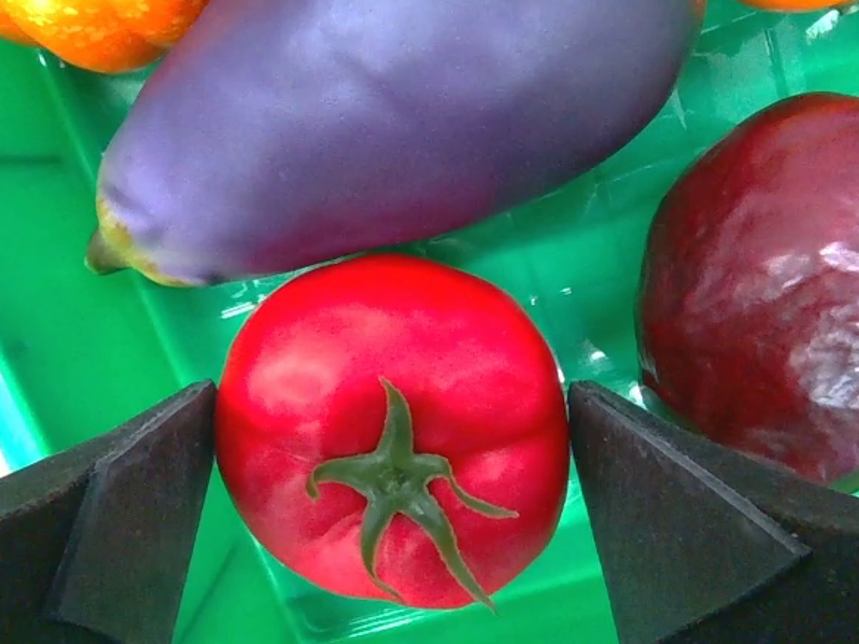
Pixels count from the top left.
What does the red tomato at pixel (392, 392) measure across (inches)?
2.9 inches

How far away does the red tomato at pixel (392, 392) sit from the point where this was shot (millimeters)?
125 millimeters

